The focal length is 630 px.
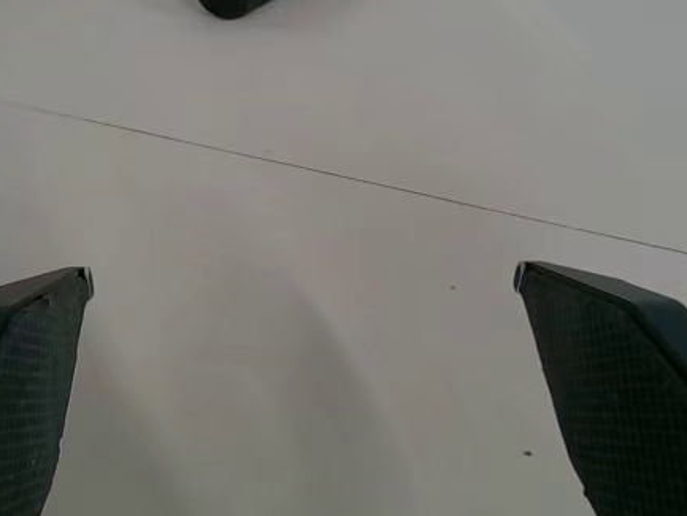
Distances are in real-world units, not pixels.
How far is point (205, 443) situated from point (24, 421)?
74 mm

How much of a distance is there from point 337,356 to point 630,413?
0.096m

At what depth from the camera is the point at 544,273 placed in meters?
0.098

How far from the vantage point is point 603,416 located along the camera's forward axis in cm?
8.1

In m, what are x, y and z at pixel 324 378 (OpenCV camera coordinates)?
(-0.005, 0.030, 0.159)

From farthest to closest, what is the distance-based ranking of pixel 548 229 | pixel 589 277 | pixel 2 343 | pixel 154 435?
pixel 548 229
pixel 154 435
pixel 589 277
pixel 2 343

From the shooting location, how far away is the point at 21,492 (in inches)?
2.71

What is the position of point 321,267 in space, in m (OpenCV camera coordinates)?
(-0.007, 0.003, 0.192)

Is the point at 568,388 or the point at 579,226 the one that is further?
the point at 579,226

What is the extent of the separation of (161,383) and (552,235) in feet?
0.450

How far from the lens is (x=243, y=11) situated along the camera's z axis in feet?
1.097

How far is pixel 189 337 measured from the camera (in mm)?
165

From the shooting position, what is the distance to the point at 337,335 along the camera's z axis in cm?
17.0

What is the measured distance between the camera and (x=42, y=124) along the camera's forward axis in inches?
9.54

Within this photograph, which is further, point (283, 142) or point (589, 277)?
point (283, 142)

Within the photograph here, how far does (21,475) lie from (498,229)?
0.175 metres

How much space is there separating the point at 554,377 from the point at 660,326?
0.023 metres

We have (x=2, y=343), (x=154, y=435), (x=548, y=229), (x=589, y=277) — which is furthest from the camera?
(x=548, y=229)

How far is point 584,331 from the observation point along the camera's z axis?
8.6 cm

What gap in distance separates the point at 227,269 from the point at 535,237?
0.102m

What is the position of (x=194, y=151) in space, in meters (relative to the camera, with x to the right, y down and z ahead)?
(-0.058, -0.041, 0.238)

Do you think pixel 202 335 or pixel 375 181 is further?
pixel 375 181

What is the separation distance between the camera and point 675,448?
0.068m
